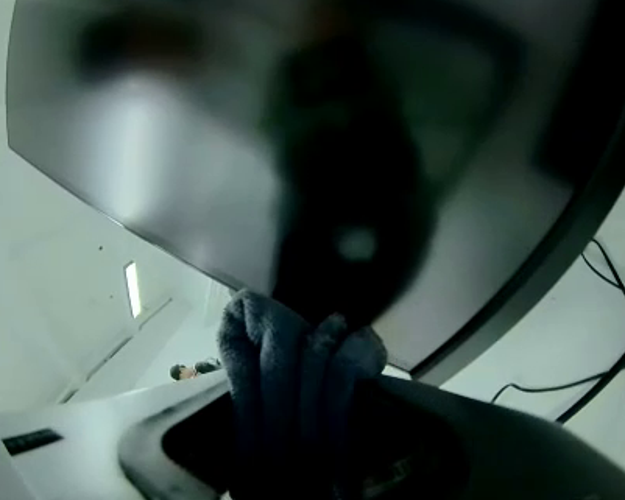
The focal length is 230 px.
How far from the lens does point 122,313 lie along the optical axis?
3550 millimetres

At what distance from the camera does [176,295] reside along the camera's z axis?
477.2 cm

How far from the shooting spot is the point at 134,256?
337.9 centimetres

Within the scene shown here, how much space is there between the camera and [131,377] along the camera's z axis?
3.26 meters

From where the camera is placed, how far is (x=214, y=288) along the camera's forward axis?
412.0cm

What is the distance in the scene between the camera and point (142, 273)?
3783 mm

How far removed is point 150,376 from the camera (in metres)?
3.43

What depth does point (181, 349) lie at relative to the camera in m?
4.07

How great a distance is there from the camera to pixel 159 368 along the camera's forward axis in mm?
3619
